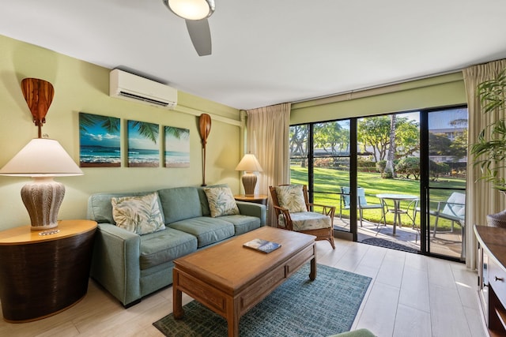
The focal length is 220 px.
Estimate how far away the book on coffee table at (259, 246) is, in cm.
199.8
